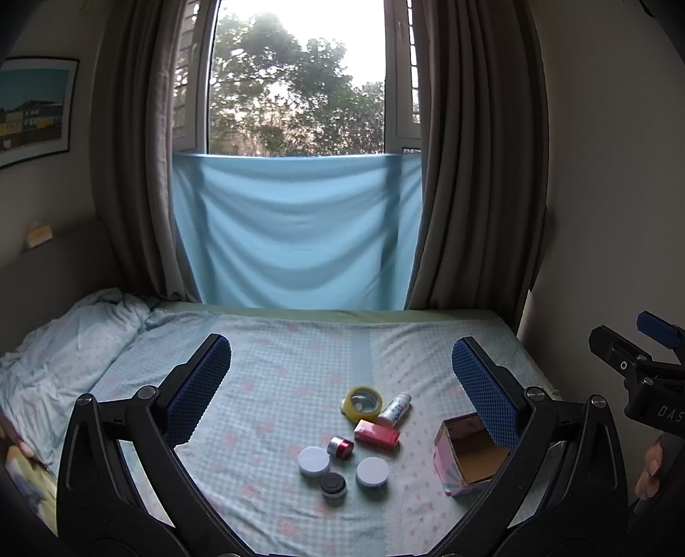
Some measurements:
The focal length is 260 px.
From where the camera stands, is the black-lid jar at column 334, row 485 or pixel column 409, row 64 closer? The black-lid jar at column 334, row 485.
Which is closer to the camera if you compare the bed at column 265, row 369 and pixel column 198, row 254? The bed at column 265, row 369.
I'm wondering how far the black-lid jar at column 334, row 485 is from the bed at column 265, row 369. 17.5 in.
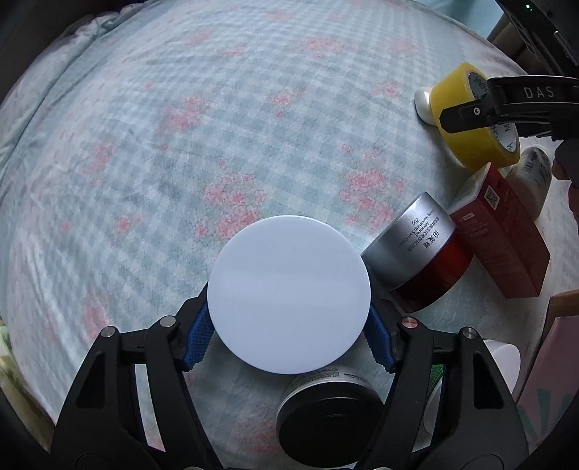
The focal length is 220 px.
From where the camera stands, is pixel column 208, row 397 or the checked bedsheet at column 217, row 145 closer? Pixel column 208, row 397.
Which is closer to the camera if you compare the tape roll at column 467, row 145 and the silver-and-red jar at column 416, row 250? The silver-and-red jar.
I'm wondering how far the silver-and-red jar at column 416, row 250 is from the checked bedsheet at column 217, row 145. 5.6 in.
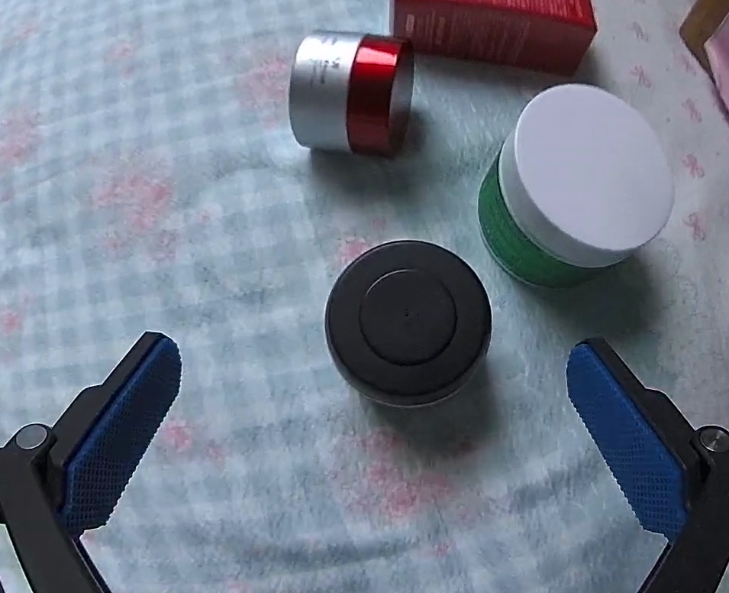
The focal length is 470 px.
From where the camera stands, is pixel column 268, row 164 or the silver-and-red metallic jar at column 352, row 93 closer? The silver-and-red metallic jar at column 352, row 93.
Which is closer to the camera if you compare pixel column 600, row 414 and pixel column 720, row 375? Pixel column 600, row 414.
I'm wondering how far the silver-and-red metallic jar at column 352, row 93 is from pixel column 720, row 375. 8.3 in.
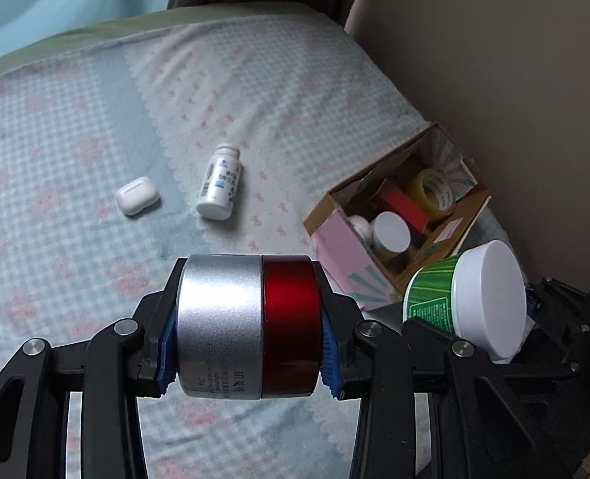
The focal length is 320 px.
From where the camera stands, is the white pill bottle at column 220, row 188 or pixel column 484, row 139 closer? The white pill bottle at column 220, row 188.
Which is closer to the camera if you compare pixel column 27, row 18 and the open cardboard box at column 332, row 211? The open cardboard box at column 332, row 211.
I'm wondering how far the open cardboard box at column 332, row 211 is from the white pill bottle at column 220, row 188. 5.9 in.
